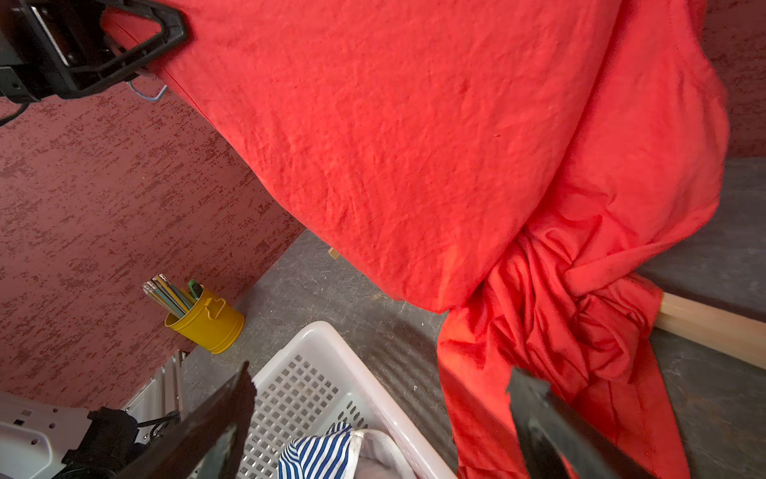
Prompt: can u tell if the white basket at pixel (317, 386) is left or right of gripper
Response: Left

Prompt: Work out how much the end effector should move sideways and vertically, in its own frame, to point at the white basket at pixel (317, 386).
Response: 81 millimetres to the left, then 233 millimetres down

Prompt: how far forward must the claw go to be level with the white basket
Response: 167 millimetres

